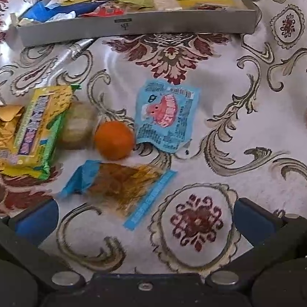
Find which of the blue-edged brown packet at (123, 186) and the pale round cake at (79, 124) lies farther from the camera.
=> the pale round cake
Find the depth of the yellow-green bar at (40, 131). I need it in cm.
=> 25.2cm
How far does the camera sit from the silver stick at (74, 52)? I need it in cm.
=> 34.5cm
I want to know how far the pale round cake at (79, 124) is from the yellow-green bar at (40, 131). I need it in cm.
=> 4.1cm
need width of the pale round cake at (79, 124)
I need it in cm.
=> 3.2cm
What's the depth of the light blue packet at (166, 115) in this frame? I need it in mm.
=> 277mm
